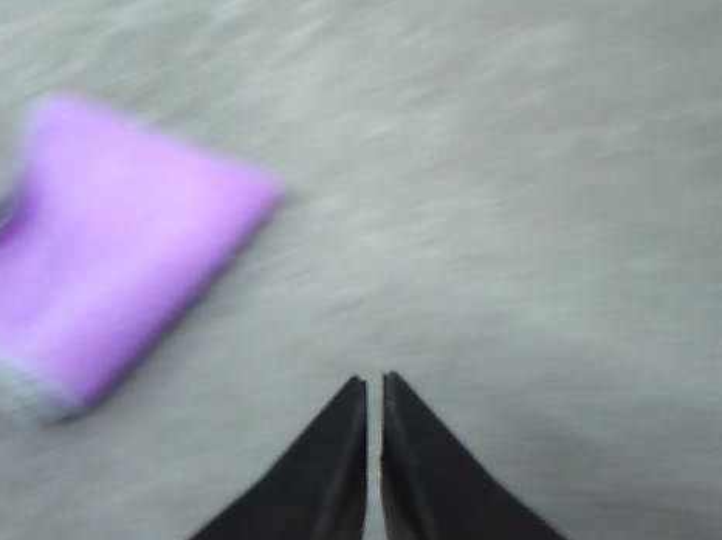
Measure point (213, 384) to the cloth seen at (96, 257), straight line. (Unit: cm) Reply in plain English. About 8.4 cm apart.
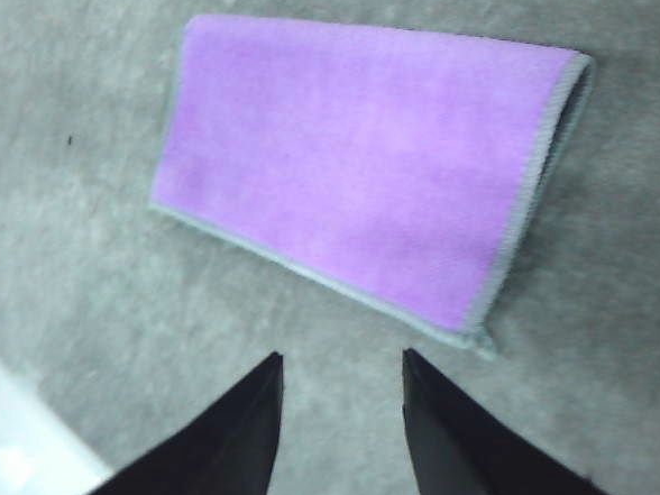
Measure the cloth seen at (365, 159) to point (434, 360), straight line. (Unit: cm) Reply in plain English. About 9.8 cm apart.
